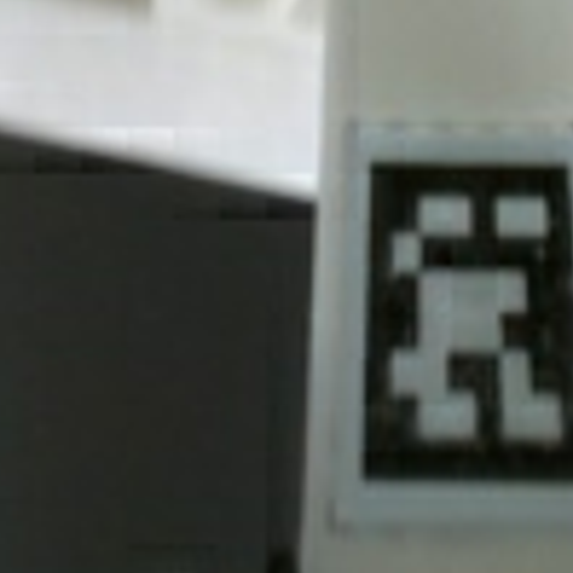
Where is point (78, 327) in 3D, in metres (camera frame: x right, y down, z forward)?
(-0.056, 0.006, 0.260)

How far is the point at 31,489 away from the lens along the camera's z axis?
0.928 feet

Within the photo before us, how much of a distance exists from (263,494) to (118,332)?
0.049 meters

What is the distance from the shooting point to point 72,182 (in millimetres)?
245

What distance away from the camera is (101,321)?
0.847ft

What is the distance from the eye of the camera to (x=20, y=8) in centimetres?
20.0

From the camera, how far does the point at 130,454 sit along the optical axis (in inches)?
10.73

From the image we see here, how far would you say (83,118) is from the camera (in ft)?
0.678

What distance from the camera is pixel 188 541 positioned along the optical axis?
0.924 feet

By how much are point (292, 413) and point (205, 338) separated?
0.027 metres

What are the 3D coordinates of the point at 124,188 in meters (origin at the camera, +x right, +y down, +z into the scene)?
(-0.041, -0.015, 0.243)

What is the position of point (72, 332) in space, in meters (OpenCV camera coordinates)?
(-0.057, 0.007, 0.261)

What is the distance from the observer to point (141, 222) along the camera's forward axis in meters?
0.246

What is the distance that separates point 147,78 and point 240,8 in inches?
0.89

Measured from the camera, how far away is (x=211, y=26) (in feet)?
0.636
